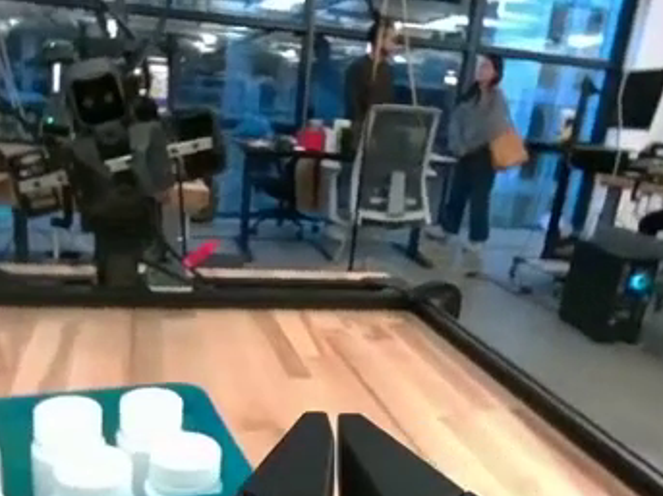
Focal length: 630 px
Input: Find the true width of the round cap at (184, 458). [millimeters]
Output: 35 millimetres
